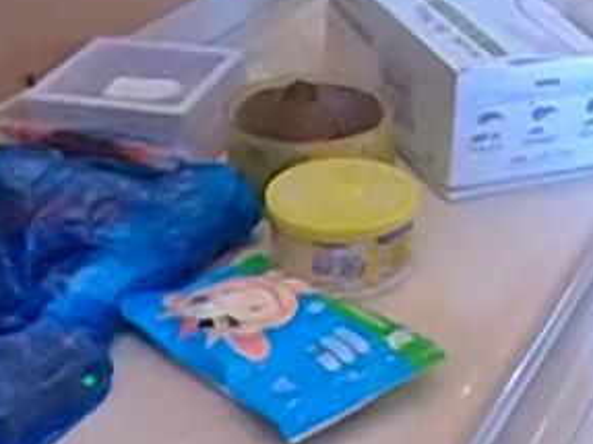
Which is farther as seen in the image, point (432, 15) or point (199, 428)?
point (432, 15)

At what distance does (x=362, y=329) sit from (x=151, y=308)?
88 mm

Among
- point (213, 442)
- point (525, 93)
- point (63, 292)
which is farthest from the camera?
point (525, 93)

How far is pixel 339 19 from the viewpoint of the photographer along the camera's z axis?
0.695 meters

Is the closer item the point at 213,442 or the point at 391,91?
the point at 213,442

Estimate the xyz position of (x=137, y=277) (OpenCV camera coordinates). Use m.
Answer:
(-0.065, 0.023, 0.512)

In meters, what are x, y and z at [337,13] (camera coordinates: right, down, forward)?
(0.023, -0.118, 0.702)

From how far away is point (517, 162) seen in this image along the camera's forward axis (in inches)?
23.72

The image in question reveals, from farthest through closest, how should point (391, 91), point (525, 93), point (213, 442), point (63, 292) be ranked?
point (391, 91) > point (525, 93) > point (63, 292) > point (213, 442)

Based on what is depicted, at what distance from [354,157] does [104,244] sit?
0.131 m

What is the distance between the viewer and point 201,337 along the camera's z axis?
0.492 meters

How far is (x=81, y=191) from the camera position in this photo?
0.510 metres

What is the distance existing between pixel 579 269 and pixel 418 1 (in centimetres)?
16.5

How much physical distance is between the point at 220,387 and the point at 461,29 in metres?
0.238

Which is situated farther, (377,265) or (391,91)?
(391,91)

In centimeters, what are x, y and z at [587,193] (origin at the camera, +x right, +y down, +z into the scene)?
(14.8, -1.5, 62.0)

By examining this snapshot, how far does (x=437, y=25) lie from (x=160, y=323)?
0.217 m

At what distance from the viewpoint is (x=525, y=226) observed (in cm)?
62.2

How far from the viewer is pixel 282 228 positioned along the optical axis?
0.540 metres

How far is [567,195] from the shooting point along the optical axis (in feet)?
2.027

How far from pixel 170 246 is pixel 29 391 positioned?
0.101 metres

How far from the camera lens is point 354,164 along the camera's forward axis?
56.8cm

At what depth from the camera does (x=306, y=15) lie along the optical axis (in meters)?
0.749
